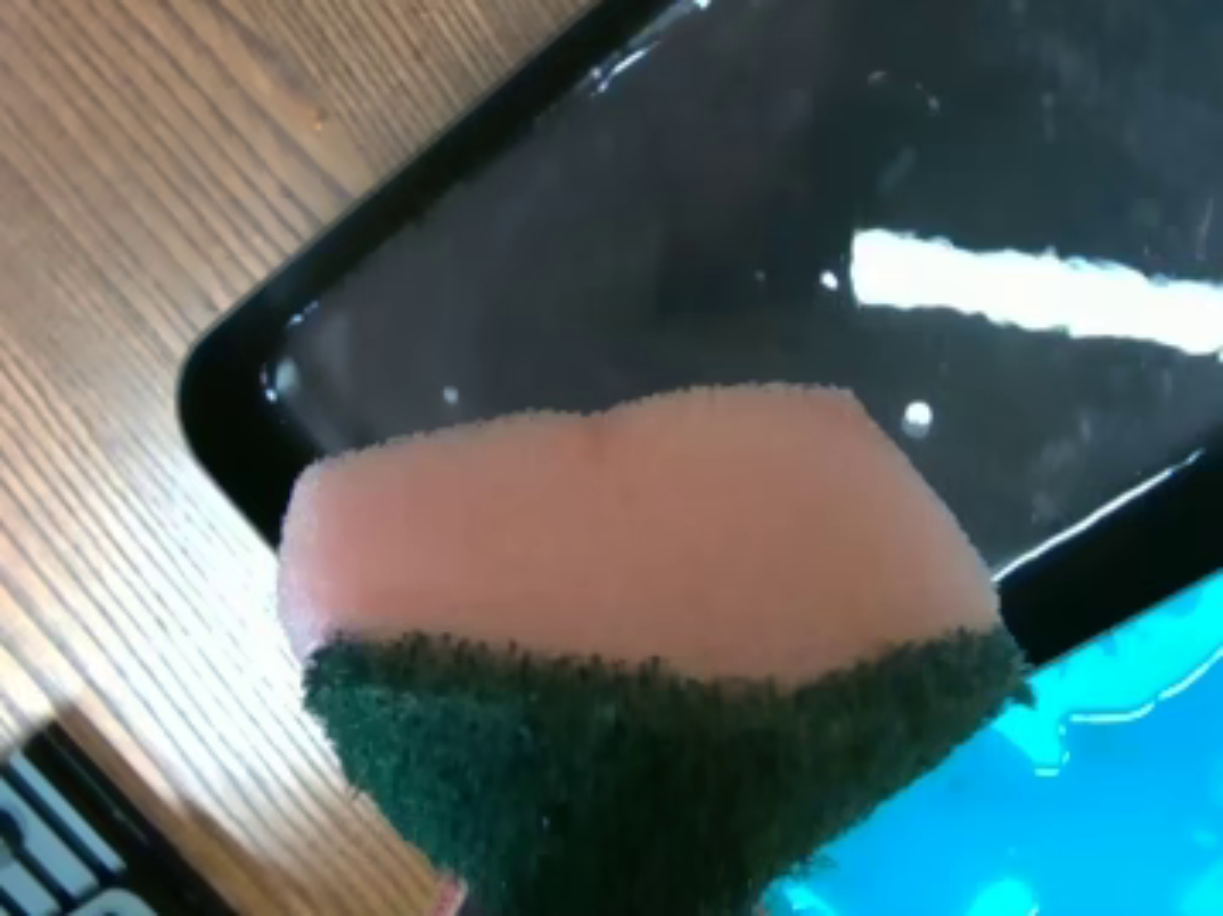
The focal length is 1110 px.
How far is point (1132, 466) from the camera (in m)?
0.29
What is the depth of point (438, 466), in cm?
8.1
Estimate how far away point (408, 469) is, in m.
0.08
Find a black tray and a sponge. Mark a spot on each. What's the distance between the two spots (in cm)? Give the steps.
Black tray: at (1047, 59), depth ≈ 26.0 cm
Sponge: at (650, 640), depth ≈ 6.9 cm
Difference across the image ≈ 15.0 cm
Depth difference = 26.0 − 6.9 = 19.1 cm
Straight-line distance = √(difference across the image² + depth difference²) = √(15.0² + 19.1²) = 24.3 cm
